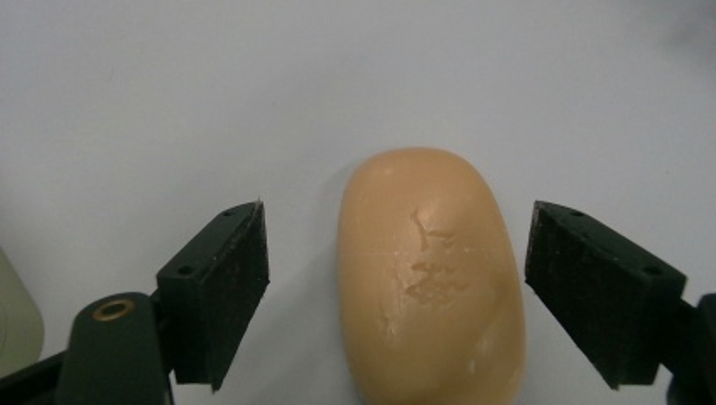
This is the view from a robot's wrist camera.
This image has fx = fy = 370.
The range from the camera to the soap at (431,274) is 4.3 in.
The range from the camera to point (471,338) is 4.1 in.
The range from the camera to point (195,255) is 2.8 in.
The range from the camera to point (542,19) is 7.6 in.
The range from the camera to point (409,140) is 6.3 in.
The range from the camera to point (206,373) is 2.7 in.
